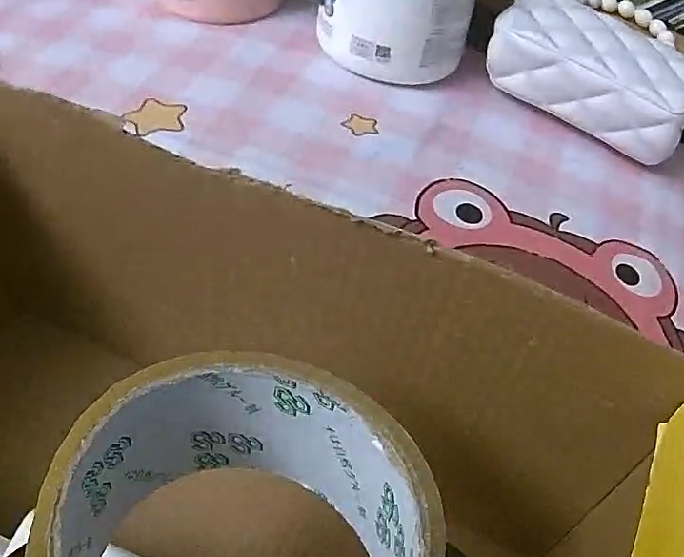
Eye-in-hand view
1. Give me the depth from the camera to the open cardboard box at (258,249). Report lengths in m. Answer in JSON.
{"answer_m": 0.192}
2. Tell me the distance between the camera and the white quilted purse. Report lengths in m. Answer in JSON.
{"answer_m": 0.386}
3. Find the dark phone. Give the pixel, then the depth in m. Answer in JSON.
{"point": null, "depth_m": null}
